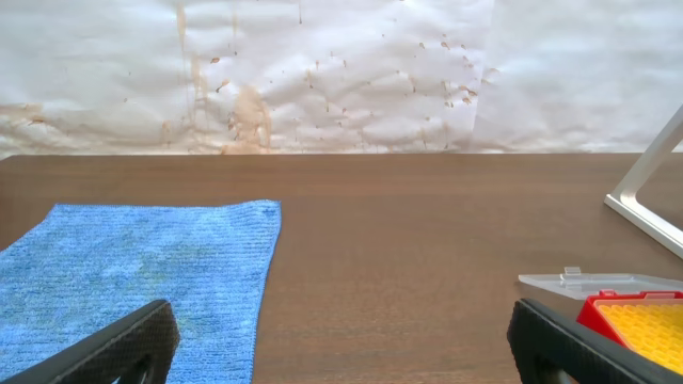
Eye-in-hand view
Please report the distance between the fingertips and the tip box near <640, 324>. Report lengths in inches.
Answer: 12.0 inches.
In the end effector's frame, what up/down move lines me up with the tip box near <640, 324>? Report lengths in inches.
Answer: Down by 5.4 inches.
